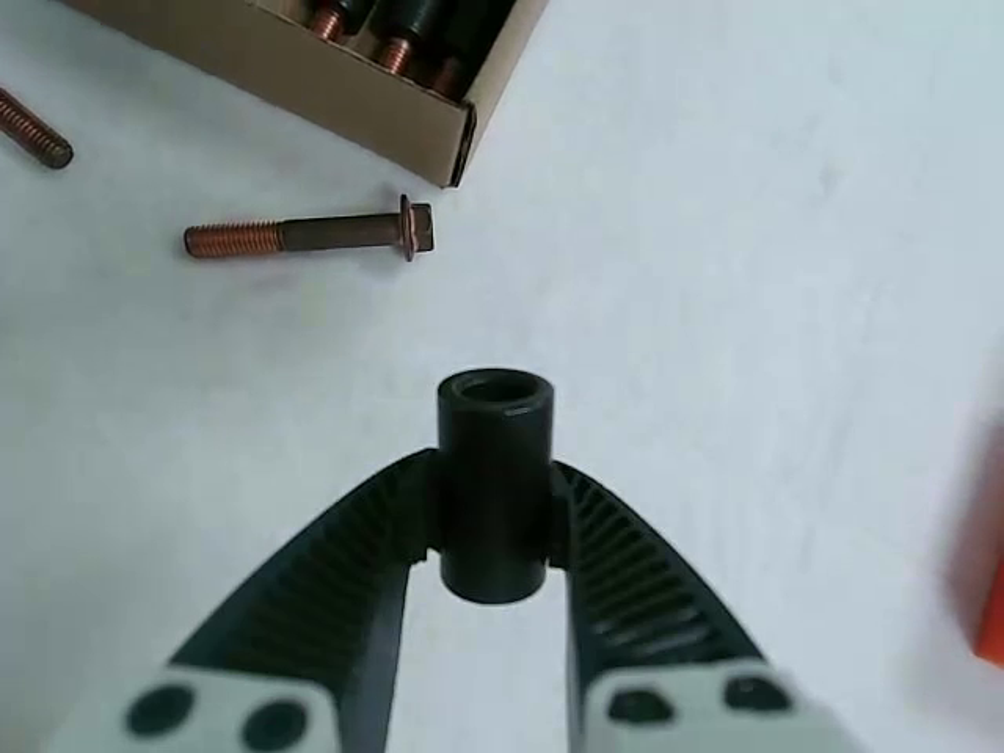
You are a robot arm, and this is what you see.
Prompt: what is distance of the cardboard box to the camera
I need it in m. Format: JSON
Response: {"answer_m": 0.208}

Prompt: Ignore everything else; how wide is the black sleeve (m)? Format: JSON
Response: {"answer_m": 0.020}

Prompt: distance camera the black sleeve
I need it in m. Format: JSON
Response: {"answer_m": 0.119}

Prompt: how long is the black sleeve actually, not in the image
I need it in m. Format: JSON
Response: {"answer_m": 0.044}

